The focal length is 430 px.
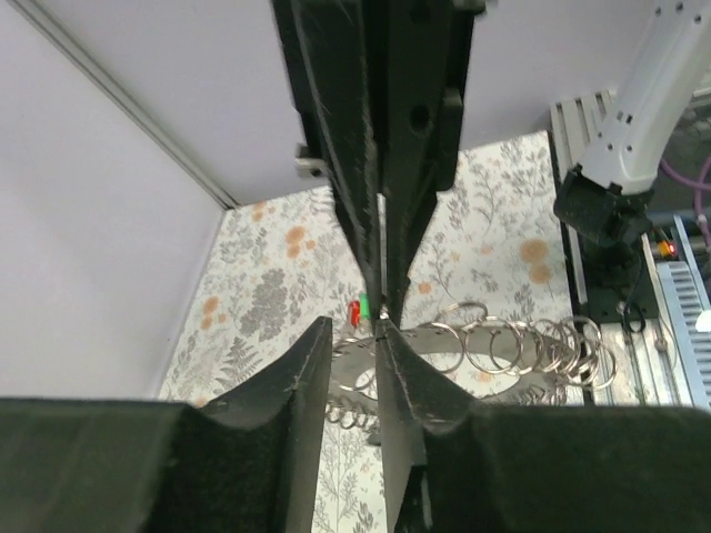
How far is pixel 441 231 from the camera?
701 millimetres

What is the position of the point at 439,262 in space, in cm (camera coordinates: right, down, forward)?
(12.5, -1.5, 66.9)

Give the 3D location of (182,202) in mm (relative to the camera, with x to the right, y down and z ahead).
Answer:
(-386, -154, 945)

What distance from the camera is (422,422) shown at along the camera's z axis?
63 millimetres

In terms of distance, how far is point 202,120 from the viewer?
86.2cm

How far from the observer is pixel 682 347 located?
1.524 ft

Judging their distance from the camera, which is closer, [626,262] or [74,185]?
[626,262]

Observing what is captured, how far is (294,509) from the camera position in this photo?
0.08 m

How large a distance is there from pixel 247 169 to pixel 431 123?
0.88 metres

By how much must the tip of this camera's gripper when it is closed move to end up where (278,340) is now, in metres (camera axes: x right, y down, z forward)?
(-0.132, 0.096, 0.583)

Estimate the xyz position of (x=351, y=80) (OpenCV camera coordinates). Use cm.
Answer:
(-0.2, -6.5, 14.6)

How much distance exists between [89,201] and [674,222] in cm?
90.1

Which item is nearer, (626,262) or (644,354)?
(644,354)

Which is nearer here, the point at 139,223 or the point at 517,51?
the point at 517,51

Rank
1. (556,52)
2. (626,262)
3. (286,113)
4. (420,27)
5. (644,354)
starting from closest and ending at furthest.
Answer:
(420,27) → (644,354) → (626,262) → (556,52) → (286,113)

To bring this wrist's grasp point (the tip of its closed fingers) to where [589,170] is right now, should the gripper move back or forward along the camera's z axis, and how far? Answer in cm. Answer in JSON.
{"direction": "forward", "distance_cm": 29.8}

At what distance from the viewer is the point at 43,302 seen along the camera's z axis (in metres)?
0.67

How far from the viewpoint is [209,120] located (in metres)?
0.86

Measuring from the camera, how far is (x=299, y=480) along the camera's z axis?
0.09 m

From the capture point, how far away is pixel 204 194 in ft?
3.30

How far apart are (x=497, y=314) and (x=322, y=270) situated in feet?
1.06

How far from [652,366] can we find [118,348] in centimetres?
80.9

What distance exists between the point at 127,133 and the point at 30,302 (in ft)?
1.23

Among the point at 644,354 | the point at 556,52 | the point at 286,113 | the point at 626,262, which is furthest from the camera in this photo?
the point at 286,113

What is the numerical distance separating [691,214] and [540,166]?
0.22 meters

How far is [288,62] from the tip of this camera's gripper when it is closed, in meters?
0.10

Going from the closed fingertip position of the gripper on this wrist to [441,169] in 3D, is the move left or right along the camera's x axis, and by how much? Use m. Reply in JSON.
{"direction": "right", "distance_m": 0.043}
